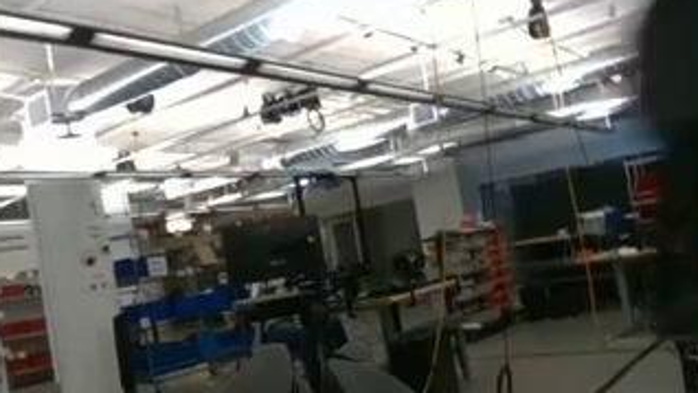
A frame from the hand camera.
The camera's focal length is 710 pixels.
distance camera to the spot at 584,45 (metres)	5.29
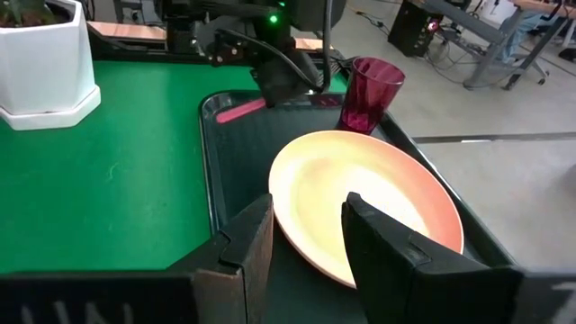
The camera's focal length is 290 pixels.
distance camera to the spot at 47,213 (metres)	0.31
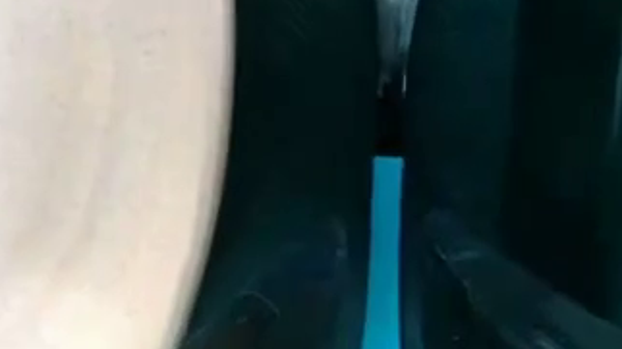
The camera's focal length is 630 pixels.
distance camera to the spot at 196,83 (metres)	0.12
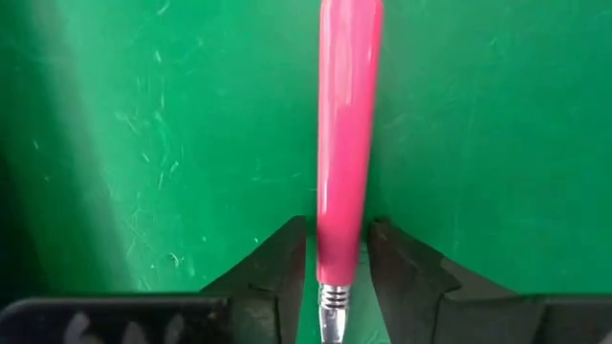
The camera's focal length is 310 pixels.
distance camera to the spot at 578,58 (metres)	0.09
